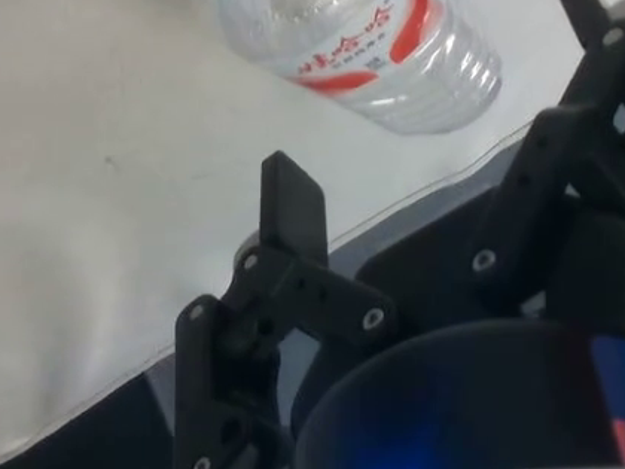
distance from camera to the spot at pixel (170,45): 35.3 cm
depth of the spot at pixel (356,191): 62.8 cm
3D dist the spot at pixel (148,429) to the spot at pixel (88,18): 113.3 cm
